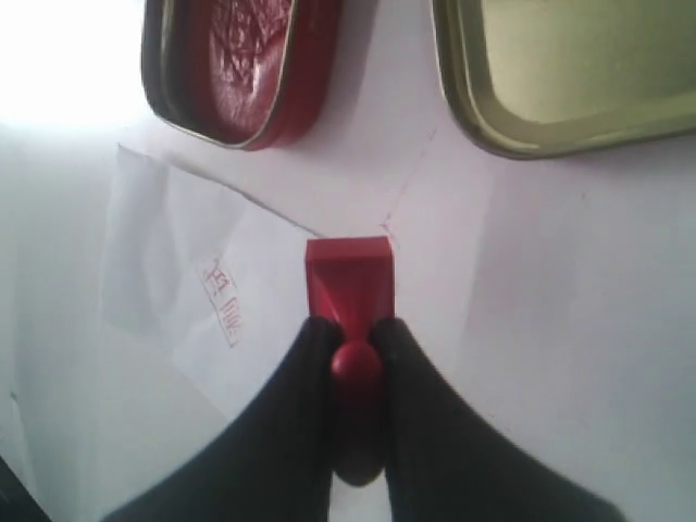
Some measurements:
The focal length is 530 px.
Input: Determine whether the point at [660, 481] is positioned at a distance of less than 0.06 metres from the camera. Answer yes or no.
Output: No
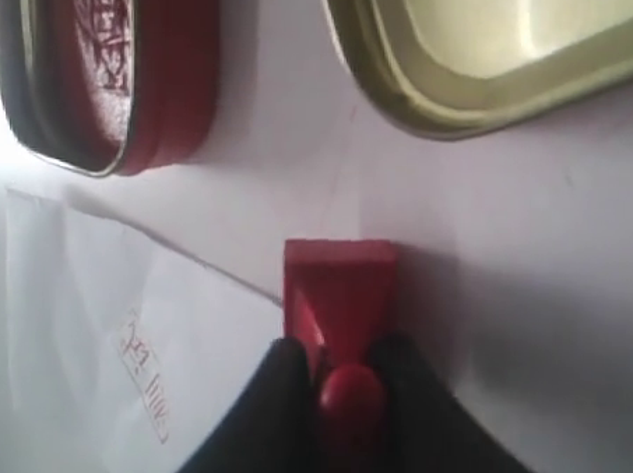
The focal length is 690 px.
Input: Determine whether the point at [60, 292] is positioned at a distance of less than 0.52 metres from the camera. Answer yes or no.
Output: Yes
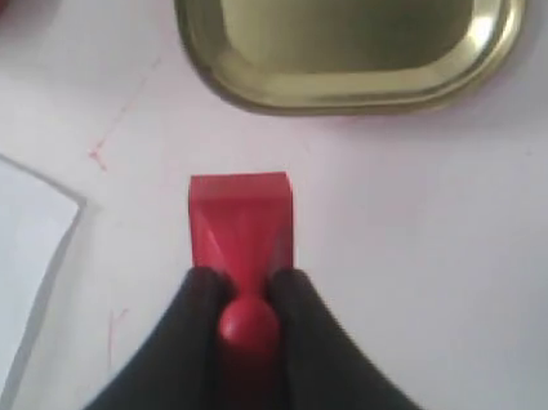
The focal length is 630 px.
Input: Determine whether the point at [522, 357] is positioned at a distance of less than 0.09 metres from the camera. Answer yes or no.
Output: No
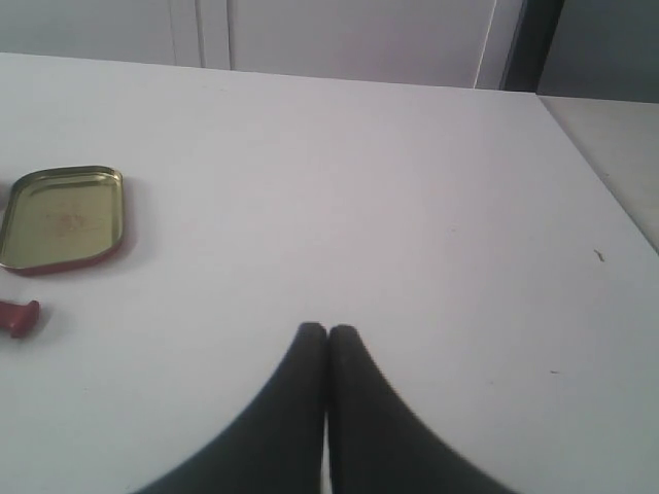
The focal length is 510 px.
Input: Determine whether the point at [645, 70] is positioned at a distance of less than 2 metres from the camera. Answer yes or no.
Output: Yes
